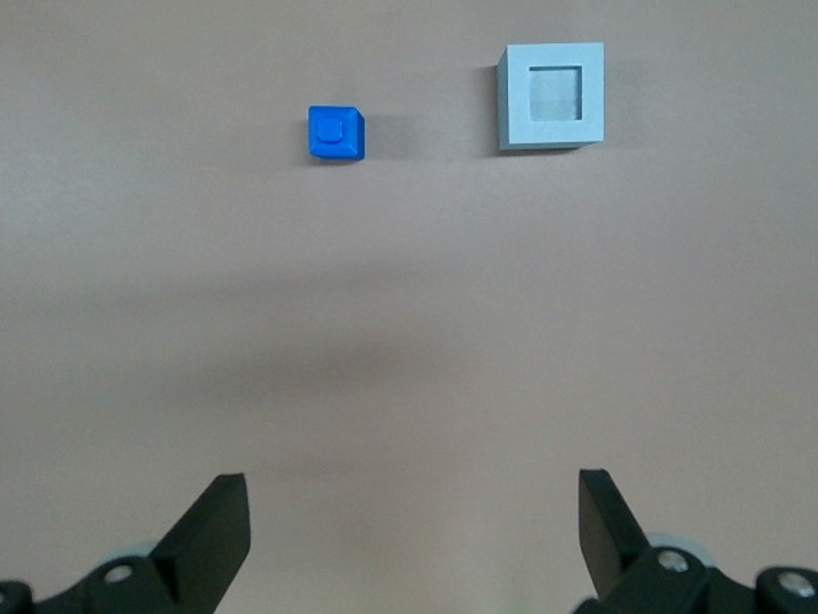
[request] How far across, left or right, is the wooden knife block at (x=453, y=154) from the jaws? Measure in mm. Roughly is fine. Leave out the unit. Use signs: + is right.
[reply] not in frame
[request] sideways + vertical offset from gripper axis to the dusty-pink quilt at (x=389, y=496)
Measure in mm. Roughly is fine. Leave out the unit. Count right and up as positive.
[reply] can't see any dusty-pink quilt
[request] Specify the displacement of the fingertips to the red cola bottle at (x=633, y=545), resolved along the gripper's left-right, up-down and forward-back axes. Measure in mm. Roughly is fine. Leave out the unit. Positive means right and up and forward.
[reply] no red cola bottle visible
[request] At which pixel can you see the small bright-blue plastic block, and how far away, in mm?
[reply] (x=335, y=131), 514 mm
